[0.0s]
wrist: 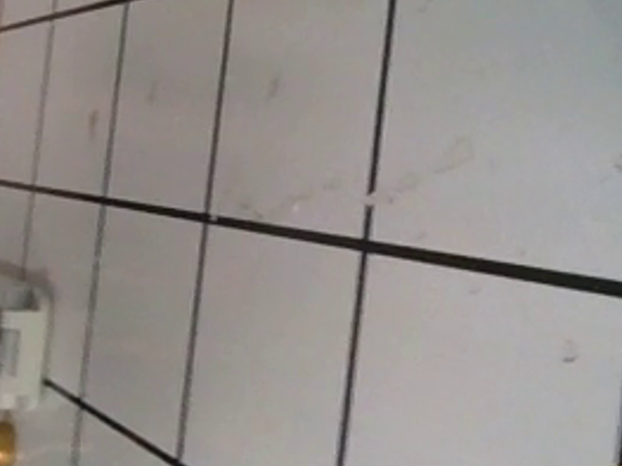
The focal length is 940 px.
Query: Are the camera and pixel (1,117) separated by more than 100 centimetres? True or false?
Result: false
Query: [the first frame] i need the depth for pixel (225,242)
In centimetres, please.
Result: roughly 36.4 centimetres
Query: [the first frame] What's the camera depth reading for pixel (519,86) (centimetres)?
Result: roughly 25.1 centimetres
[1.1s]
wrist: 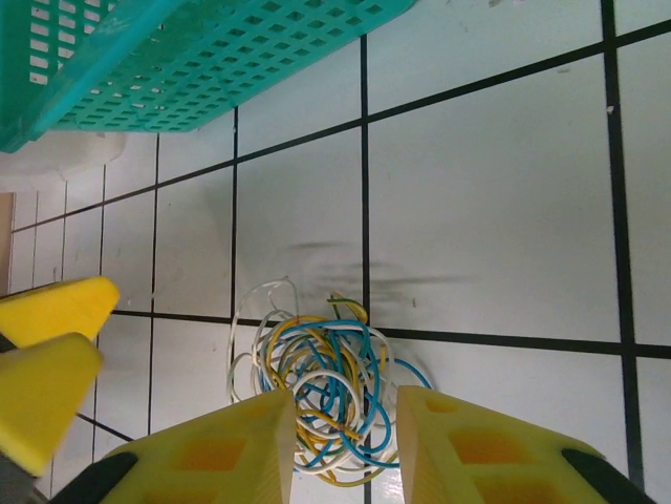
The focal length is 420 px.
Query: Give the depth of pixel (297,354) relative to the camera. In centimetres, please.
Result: roughly 18.4 centimetres
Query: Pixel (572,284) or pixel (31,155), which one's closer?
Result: pixel (572,284)
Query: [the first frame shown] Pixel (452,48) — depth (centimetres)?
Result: roughly 27.2 centimetres
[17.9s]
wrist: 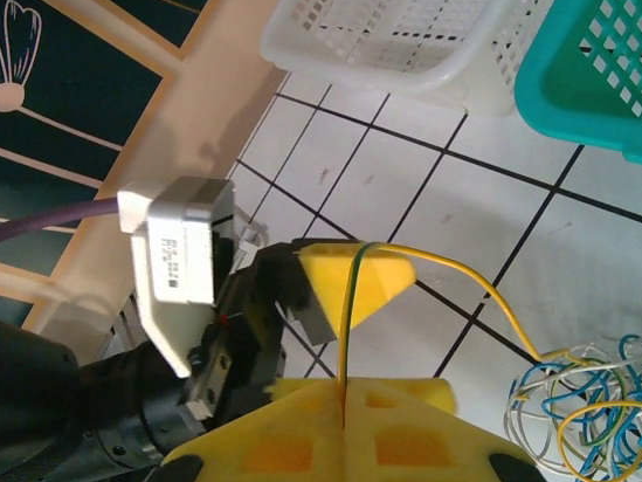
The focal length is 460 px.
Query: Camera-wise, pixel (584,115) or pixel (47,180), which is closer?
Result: pixel (584,115)
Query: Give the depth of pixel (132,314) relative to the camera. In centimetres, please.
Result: roughly 67.0 centimetres
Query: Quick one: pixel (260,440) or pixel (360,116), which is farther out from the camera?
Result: pixel (360,116)
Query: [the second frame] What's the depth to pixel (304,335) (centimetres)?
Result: roughly 18.3 centimetres
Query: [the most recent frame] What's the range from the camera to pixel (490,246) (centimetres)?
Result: roughly 31.2 centimetres
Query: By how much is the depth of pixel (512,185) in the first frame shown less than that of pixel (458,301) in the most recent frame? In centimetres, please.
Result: 6.4 centimetres
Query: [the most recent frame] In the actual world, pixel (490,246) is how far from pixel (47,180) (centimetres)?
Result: roughly 53.6 centimetres
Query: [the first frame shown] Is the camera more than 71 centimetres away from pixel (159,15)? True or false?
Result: false
